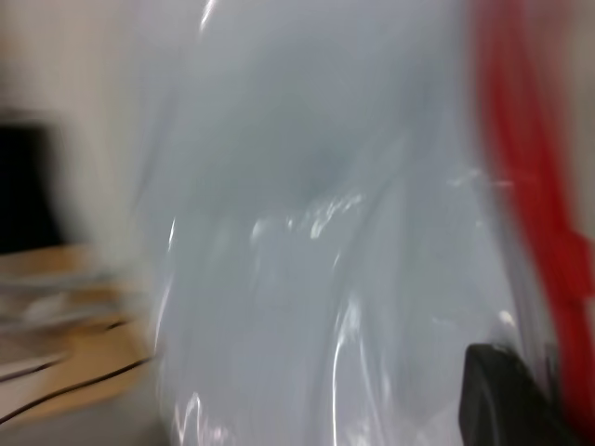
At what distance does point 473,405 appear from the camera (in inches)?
4.38

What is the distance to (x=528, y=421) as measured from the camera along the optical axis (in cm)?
9.1

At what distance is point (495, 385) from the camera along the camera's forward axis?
103mm

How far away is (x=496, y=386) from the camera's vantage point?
0.102 m

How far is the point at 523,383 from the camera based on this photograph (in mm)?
104

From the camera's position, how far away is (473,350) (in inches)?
4.72

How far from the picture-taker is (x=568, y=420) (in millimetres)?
110
